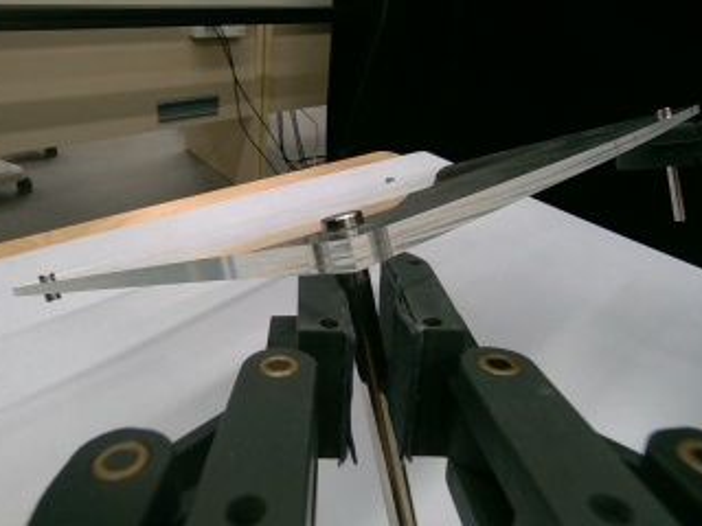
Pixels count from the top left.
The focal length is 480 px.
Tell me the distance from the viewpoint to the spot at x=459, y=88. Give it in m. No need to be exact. 1.2 meters
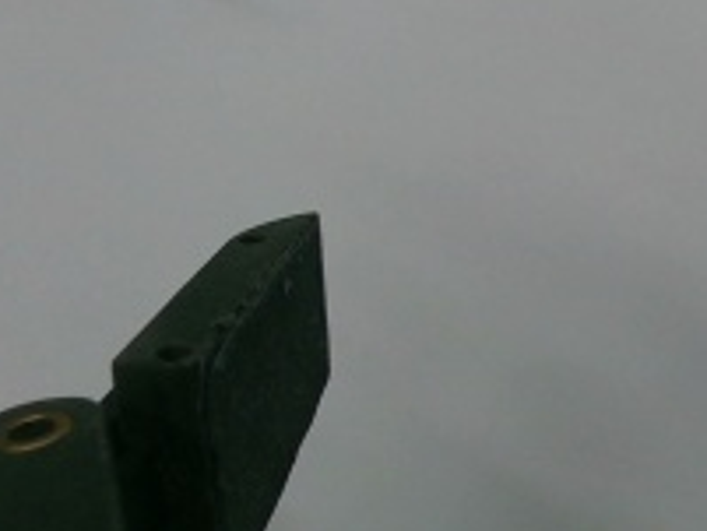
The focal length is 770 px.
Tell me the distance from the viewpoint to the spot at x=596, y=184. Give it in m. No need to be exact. 0.2 meters
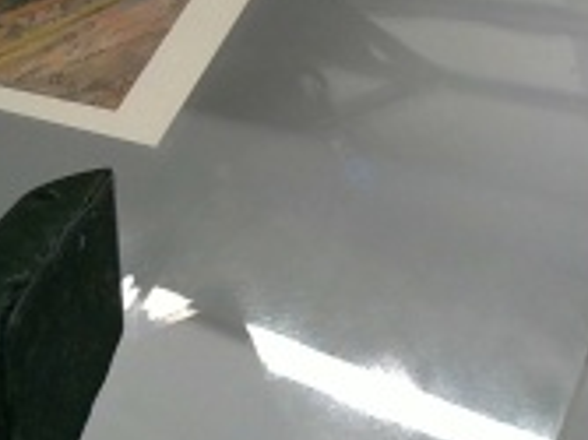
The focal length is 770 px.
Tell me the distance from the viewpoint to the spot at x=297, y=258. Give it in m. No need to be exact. 0.2 meters
